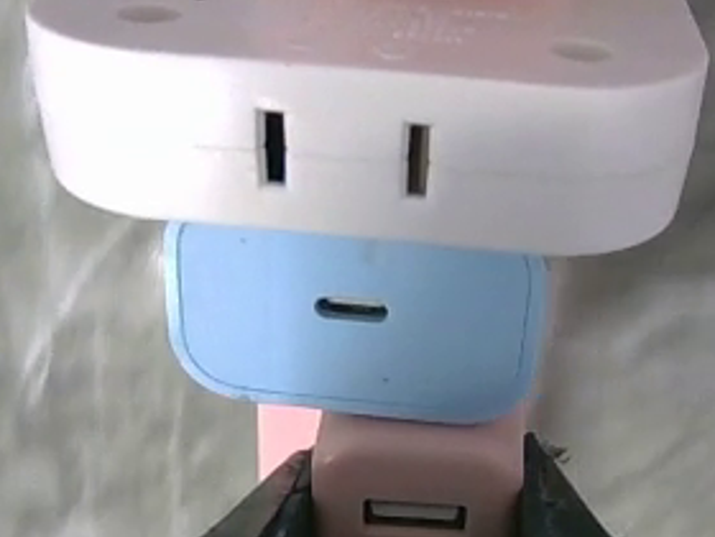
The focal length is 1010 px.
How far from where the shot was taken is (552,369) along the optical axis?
0.626ft

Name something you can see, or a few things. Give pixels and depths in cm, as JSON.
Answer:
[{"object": "blue adapter", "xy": [358, 315], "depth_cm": 11.3}, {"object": "wider white adapter", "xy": [366, 85], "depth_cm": 8.8}]

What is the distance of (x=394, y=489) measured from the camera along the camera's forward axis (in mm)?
119

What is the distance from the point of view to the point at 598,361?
0.613ft

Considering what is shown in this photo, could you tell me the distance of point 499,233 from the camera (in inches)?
3.66

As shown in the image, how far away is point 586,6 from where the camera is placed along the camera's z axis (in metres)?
0.10

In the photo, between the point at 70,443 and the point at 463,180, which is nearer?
the point at 463,180

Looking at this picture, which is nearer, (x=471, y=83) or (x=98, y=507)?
(x=471, y=83)

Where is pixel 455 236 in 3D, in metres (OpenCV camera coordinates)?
(0.009, -0.003, 0.094)

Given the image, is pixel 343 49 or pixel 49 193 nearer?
pixel 343 49

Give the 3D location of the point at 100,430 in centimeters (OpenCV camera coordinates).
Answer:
(-5.9, 3.8, 23.8)

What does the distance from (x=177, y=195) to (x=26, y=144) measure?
4.97 inches

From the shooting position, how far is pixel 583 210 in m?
0.09

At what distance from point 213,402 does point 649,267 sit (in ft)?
0.33

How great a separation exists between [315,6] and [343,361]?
39 millimetres

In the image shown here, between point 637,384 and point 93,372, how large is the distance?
0.12 metres

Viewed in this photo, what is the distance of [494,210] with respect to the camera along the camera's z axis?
9.2cm

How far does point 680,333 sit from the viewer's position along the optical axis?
0.587 feet
